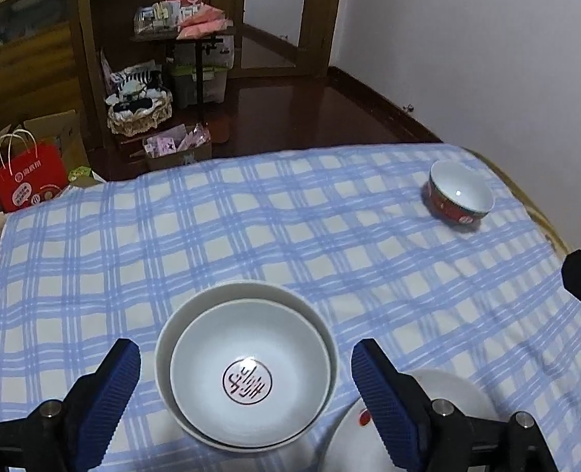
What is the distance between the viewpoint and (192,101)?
143.5 centimetres

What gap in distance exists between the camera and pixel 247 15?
1600 millimetres

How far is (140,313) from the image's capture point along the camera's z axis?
282 mm

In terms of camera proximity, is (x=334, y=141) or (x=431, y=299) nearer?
(x=431, y=299)

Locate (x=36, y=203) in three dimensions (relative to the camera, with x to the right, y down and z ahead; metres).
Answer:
(-0.745, -0.114, 0.713)

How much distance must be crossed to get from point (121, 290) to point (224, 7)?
5.906ft

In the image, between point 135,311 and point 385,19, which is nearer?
point 135,311

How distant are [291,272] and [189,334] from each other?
136mm

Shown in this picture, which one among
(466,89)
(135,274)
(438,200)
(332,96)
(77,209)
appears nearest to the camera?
(135,274)

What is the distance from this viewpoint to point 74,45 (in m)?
0.803

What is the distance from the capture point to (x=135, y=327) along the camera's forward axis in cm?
27.0

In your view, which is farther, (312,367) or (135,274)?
(135,274)

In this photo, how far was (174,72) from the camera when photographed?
4.220ft

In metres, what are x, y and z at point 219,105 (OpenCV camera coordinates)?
(-0.351, -0.685, 1.526)

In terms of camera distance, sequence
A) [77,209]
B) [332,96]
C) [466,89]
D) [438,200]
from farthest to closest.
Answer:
[332,96] → [466,89] → [438,200] → [77,209]

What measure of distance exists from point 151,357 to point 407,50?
1865mm

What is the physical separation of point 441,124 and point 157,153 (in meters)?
1.372

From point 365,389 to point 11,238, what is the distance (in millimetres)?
438

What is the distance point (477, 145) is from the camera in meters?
1.296

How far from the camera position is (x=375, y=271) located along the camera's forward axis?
35.4 cm

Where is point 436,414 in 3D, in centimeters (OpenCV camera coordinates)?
(4.1, 4.6, 6.8)

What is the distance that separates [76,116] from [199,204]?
87.8 cm

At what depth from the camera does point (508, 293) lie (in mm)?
358
